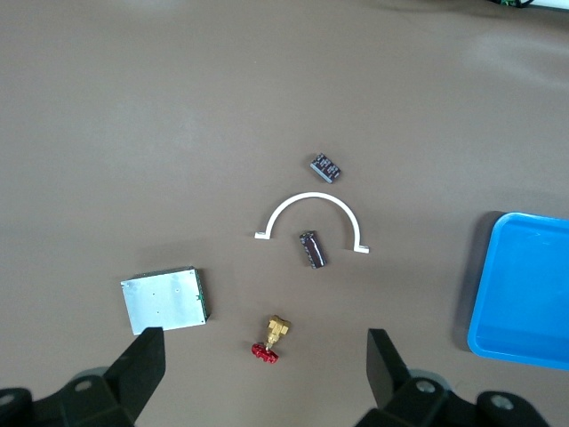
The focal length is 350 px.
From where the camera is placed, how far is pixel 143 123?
59.2 cm

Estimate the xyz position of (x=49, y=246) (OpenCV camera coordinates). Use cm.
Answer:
(-42.7, 5.3, 61.3)

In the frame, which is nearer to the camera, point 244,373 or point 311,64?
point 311,64

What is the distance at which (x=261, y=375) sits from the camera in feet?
2.106

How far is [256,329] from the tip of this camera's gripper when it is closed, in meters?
0.492

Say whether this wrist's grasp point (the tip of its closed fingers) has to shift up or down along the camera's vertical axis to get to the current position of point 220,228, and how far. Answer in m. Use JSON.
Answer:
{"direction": "up", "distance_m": 0.043}

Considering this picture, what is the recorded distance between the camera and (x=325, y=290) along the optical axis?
62.5 cm

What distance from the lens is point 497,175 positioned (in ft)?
1.981

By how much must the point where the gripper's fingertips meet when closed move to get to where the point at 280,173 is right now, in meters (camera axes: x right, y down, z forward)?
(-0.002, -0.138, 0.439)

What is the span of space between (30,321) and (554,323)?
964 mm

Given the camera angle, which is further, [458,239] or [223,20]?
[458,239]

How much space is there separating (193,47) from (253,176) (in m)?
0.239

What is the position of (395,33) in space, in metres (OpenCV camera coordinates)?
(0.182, -0.311, 0.578)

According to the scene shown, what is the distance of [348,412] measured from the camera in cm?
65.0

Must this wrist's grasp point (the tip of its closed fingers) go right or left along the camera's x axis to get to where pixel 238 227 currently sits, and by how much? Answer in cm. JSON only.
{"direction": "left", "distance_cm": 7.6}

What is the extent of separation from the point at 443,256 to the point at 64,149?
2.285 ft

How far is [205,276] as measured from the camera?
0.621 meters

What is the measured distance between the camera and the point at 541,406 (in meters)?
0.650

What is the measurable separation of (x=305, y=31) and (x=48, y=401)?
1.998 feet

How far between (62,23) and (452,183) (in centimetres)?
72.0

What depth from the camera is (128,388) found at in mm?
118

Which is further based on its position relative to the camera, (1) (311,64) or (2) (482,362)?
(2) (482,362)

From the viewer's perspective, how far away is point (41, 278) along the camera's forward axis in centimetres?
61.9

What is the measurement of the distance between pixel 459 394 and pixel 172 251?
0.598 meters

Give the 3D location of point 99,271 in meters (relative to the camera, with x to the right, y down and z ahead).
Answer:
(-0.340, 0.098, 0.619)
